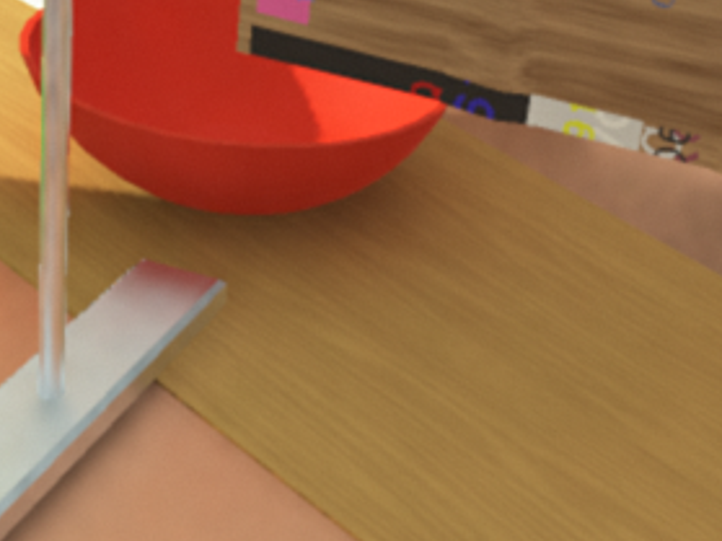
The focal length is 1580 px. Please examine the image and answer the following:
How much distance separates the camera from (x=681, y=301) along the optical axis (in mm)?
569

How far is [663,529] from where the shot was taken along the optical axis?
455 millimetres

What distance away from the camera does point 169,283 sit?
0.525 metres

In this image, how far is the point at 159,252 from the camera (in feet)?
1.852

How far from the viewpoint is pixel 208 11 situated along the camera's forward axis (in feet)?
2.169
